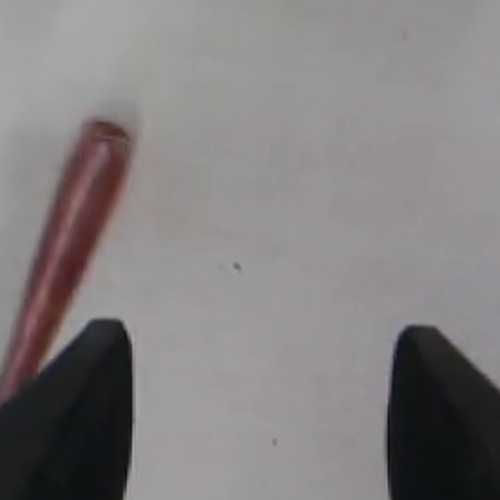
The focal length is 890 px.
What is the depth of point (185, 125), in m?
0.23
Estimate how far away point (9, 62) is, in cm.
21.6
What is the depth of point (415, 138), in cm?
24.3
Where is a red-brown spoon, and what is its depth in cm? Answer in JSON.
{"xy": [86, 194], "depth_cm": 22.7}
